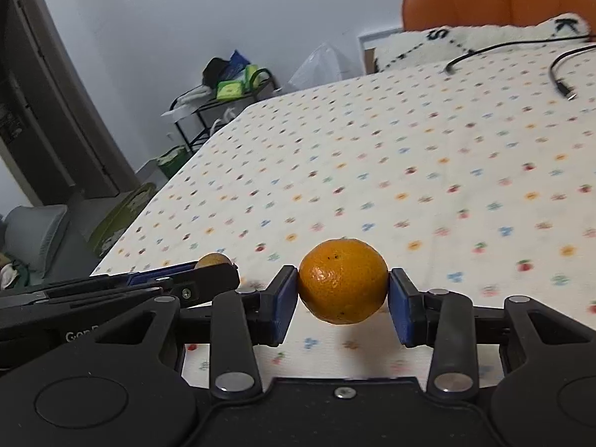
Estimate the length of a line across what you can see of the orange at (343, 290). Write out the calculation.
Actual size: about 3.1 cm
Edge pixels: (343, 238), (343, 323)
Size in pixels = 323 - 238 = 85 px
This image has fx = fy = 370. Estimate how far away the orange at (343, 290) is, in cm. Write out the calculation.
Distance = focal length * actual size / size in pixels = 370 * 3.1 / 85 = 13.5 cm
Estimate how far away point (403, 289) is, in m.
0.111
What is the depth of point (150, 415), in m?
0.043
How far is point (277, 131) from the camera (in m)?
0.429
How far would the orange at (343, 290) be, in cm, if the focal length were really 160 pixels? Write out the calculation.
Distance = focal length * actual size / size in pixels = 160 * 3.1 / 85 = 5.8 cm
